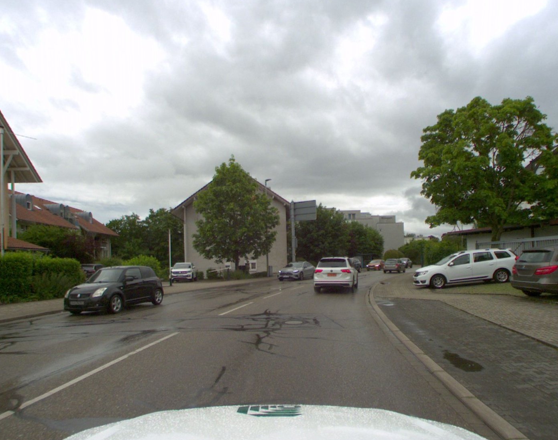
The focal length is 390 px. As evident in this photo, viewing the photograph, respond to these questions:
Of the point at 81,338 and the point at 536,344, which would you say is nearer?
the point at 536,344

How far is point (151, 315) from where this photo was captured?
426 inches

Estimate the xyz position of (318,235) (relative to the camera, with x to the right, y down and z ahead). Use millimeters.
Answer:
(5073, 2131, 50594)

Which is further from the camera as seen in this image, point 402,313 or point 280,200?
point 280,200

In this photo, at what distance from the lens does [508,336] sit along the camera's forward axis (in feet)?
23.3

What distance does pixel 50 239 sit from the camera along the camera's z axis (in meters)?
31.4

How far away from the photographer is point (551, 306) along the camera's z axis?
9.99 m

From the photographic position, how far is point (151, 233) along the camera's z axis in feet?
257

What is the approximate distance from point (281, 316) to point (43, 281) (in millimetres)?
11467

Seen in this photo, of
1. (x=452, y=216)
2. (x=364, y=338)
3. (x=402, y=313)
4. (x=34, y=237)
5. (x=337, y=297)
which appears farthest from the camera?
(x=34, y=237)

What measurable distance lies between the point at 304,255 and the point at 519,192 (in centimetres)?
3302

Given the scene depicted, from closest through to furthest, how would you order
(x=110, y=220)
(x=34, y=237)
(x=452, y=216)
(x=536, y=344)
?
(x=536, y=344) < (x=452, y=216) < (x=34, y=237) < (x=110, y=220)

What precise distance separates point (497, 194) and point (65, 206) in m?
57.4

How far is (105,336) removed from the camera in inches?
304

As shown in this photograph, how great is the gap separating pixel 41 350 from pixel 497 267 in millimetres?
17126

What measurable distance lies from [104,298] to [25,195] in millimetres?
44880

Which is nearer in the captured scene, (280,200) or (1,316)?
(1,316)

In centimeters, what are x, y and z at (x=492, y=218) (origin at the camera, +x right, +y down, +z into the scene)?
(1232, -2, 2320)

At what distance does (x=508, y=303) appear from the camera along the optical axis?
1087 centimetres

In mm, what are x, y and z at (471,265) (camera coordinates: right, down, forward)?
(8313, 1979, 17172)

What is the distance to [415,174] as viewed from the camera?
2320 cm

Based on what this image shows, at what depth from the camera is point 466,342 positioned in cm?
687

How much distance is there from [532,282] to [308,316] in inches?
250
